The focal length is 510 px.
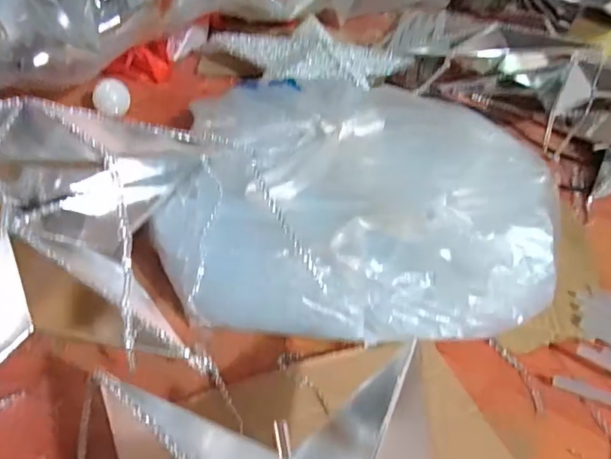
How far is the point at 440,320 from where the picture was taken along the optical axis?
339mm

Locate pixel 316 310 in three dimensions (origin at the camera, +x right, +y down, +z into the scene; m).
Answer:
(0.007, 0.053, 0.339)

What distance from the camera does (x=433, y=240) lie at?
1.154 feet

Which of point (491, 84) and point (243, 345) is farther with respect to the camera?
point (491, 84)

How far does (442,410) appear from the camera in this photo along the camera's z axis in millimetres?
336

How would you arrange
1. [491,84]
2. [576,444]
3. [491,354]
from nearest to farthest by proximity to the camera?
[576,444], [491,354], [491,84]

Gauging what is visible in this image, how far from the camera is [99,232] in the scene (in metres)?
0.344

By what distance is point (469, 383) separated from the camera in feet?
1.198

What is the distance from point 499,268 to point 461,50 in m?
0.484

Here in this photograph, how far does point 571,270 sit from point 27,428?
0.439 meters

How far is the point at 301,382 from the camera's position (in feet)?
1.071

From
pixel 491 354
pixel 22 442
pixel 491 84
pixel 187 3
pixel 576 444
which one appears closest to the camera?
pixel 22 442

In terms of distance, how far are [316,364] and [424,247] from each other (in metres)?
0.106

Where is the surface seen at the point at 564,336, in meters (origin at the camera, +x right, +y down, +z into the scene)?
(0.194, 0.080, 0.400)

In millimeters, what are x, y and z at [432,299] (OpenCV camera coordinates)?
(82, 45, 338)

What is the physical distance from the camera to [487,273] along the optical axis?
339mm

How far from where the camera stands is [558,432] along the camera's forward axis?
34.4 cm

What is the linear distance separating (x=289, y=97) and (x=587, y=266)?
0.992 ft

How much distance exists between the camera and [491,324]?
0.341 m

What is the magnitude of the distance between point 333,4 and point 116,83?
1.336 feet

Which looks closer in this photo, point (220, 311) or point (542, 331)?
point (220, 311)

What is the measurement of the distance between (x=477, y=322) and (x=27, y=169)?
0.306 m

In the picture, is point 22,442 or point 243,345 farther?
point 243,345
